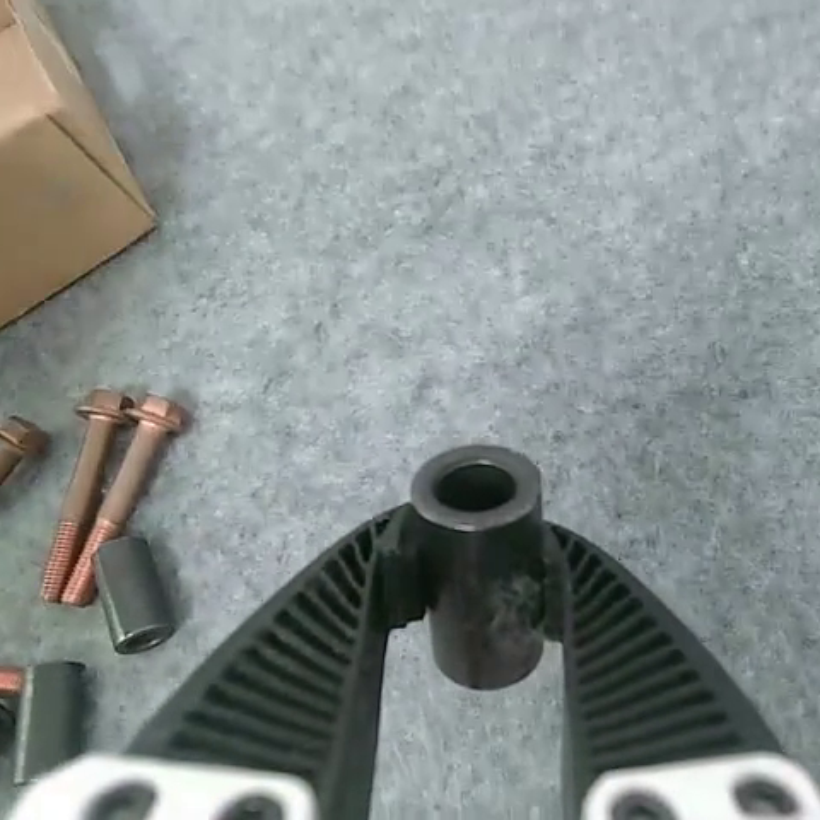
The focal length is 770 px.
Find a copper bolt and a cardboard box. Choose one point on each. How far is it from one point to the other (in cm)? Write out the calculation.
Copper bolt: pixel (158, 417), depth ≈ 27.0 cm
Cardboard box: pixel (55, 204), depth ≈ 28.7 cm
Gap across the image ≈ 9.2 cm
Depth gap = 28.7 - 27.0 = 1.7 cm
Distance = √(gap across the image² + depth gap²) = √(9.2² + 1.7²) = 9.4 cm
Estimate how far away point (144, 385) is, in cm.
29.4
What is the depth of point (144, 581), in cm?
24.9
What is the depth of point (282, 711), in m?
0.087
